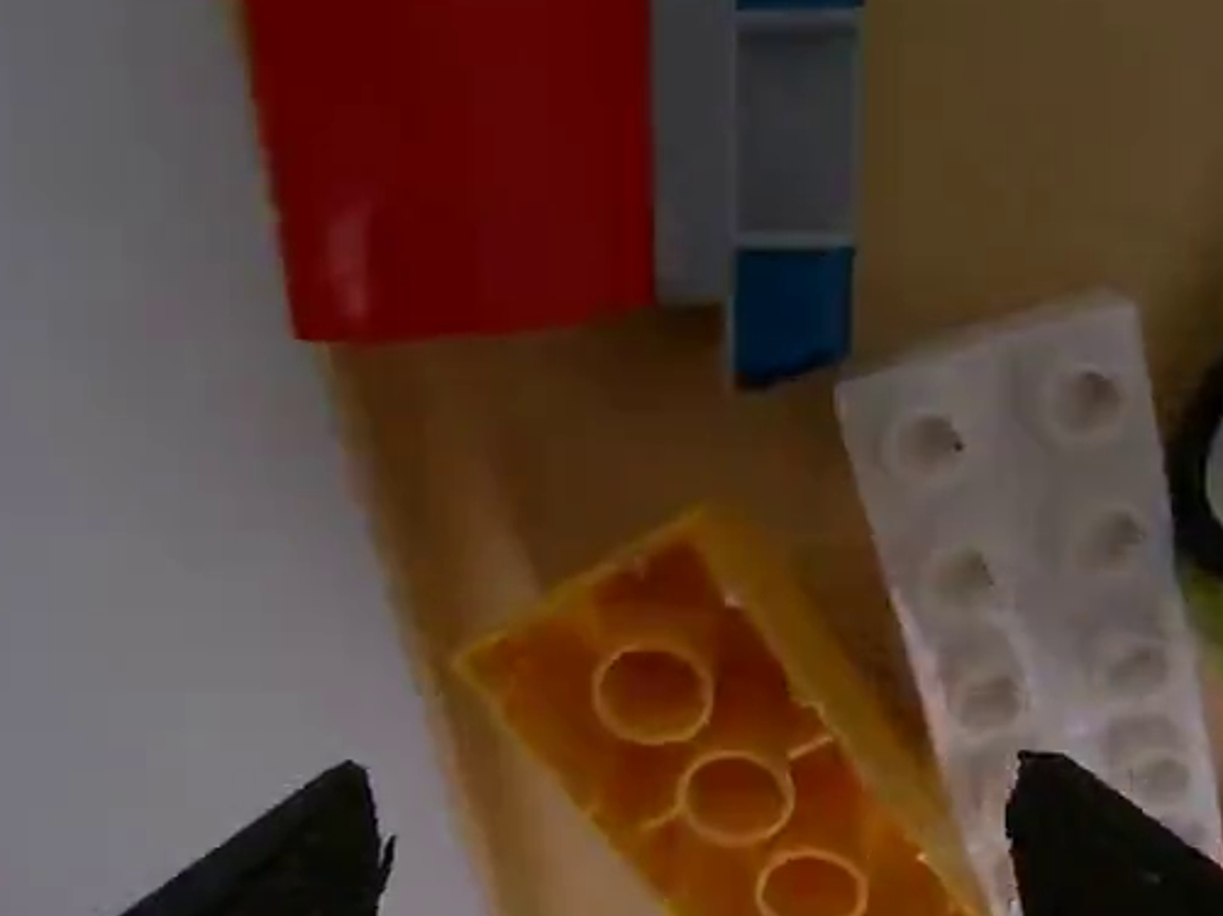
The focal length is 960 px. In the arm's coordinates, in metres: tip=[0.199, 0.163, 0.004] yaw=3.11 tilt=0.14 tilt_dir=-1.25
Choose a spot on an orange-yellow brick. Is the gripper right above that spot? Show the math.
Orange-yellow brick: at (699, 782)
Spot straight below the gripper: (704, 740)
Gap right in the picture ≈ -0.001 m
Gap up in the picture ≈ -0.008 m
Picture right, in the arm's axes = (cos(yaw), sin(yaw)) = (cos(3.11), sin(3.11)) = (-1.000, 0.032)
Picture up, in the arm's axes = (-sin(yaw), cos(yaw)) = (-0.032, -1.000)
Move = gap right × picture right + gap up × picture up = -0.001 × (-1.000, 0.032) + (-0.008) × (-0.032, -1.000) = (0.001, 0.008) m
Target = tip + move = (0.199, 0.163) + (0.001, 0.008) = (0.200, 0.171) m
Distance to move = √(0.001² + 0.008²) = 0.008 m
Lined up (within 0.02 m)? 0.008 < 0.02, so yes
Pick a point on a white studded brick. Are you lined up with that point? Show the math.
White studded brick: at (1041, 543)
Spot straight below the gripper: (704, 740)
Gap right in the picture ≈ 0.037 m
Gap up in the picture ≈ 0.019 m
Picture right, in the arm's axes = (cos(yaw), sin(yaw)) = (cos(3.11), sin(3.11)) = (-1.000, 0.032)
Picture up, in the arm's axes = (-sin(yaw), cos(yaw)) = (-0.032, -1.000)
Move = gap right × picture right + gap up × picture up = 0.037 × (-1.000, 0.032) + 0.019 × (-0.032, -1.000) = (-0.038, -0.018) m
Target = tip + move = (0.199, 0.163) + (-0.038, -0.018) = (0.161, 0.145) m
Distance to move = √((-0.038)² + (-0.018)²) = 0.042 m
Lined up (within 0.02 m)? 0.042 ≥ 0.02, so no
